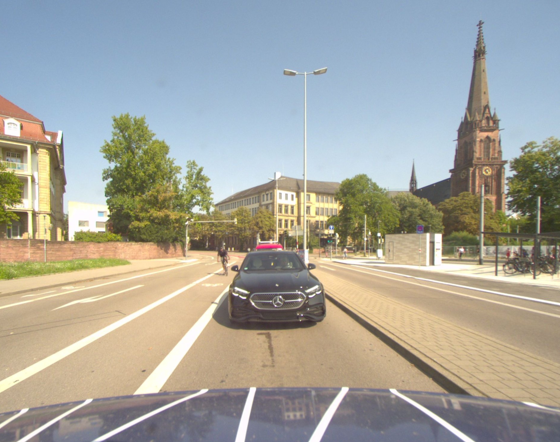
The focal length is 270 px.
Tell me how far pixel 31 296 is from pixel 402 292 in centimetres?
1384

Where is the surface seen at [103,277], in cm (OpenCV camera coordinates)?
(-1035, 325, 1473)

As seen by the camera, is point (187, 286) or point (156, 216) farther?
point (156, 216)

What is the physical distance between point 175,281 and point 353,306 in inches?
394

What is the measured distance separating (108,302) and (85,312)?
4.49 ft

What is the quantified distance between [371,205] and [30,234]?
6630 centimetres

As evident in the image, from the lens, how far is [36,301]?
8.27 m

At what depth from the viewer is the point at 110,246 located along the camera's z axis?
29446 mm

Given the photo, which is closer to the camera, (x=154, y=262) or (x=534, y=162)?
(x=154, y=262)

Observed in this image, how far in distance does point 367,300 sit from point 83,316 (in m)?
7.65

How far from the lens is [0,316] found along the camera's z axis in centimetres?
631

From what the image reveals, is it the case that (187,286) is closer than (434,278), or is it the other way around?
(187,286)

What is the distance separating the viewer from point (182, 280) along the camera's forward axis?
13.9m

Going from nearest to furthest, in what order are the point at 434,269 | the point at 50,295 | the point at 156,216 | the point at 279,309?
the point at 279,309, the point at 50,295, the point at 434,269, the point at 156,216

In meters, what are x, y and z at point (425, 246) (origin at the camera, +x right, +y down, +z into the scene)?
(12.03, 2.23, 24.11)

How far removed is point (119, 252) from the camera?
99.6ft

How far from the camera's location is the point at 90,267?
17895 millimetres

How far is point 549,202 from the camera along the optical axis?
50.0m

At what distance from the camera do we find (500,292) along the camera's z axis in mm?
10853

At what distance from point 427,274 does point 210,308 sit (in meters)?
15.2

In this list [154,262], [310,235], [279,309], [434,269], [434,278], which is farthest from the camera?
[310,235]

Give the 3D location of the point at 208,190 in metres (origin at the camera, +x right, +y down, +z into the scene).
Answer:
(-11.61, -4.68, 43.11)

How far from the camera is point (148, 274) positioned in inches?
680
